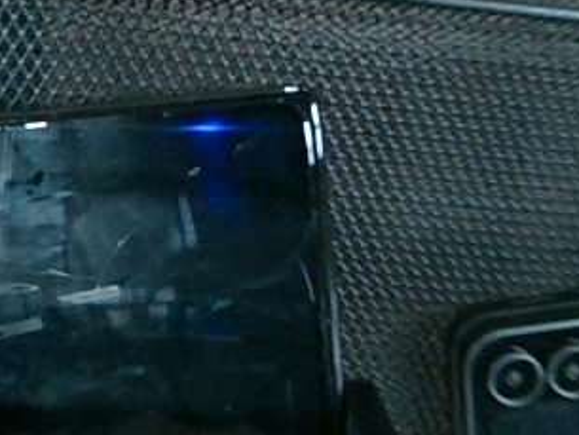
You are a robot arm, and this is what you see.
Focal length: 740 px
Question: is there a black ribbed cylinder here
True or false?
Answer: False.

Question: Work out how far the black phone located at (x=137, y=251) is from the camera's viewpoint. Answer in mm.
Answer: 137 millimetres.

